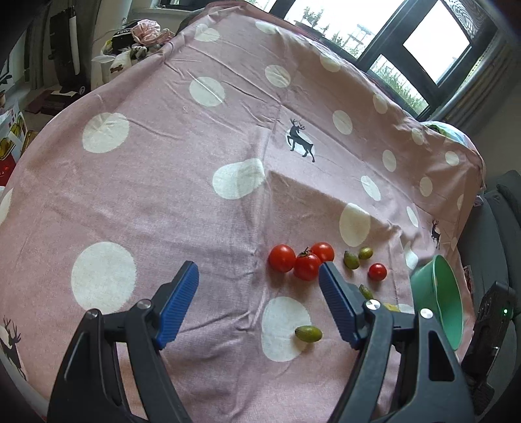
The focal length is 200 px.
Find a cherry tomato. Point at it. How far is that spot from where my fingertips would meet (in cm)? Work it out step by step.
Where the fingertips would meet: at (260, 264), depth ≈ 13.1 cm
Cherry tomato: at (281, 259), depth ≈ 19.1 cm
Forward = object depth - fingertip depth = 19.1 - 13.1 = 6.0 cm
Right of the fingertips ≈ 2.0 cm
Down from the fingertips ≈ 1.0 cm
Total distance = √(forward² + right² + down²) = √(6.0² + 2.0² + 1.0²) = 6.4 cm
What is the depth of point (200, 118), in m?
0.263
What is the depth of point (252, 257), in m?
0.166
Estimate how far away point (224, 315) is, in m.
0.132
